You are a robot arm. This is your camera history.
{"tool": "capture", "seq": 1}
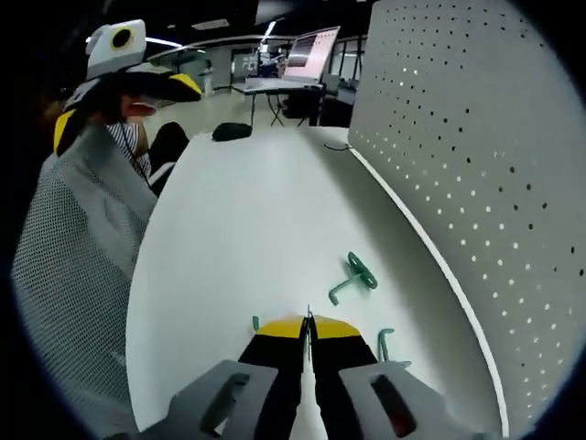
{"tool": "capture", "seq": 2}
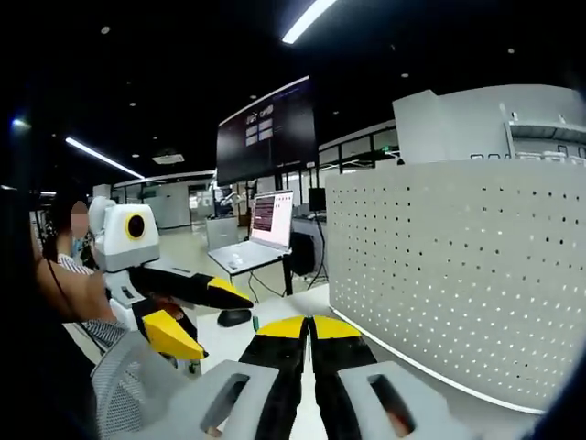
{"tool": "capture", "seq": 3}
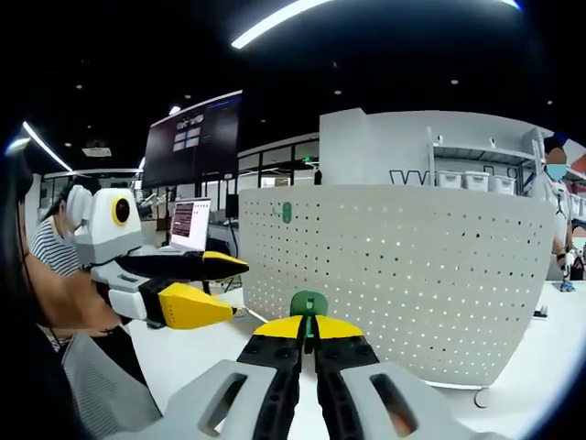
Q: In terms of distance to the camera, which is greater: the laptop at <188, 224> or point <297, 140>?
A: Point <297, 140>.
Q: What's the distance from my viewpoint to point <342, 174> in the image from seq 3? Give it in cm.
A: 285 cm.
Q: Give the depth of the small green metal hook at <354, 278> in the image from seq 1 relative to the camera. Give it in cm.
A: 18 cm.
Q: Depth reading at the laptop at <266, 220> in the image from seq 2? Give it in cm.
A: 89 cm.
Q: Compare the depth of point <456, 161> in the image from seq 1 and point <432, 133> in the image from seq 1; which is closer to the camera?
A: Point <456, 161> in the image from seq 1.
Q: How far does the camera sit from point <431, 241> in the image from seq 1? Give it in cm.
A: 22 cm.
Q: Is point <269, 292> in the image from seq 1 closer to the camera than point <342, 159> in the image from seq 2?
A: Yes.
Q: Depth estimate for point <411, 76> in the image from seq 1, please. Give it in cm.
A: 19 cm.
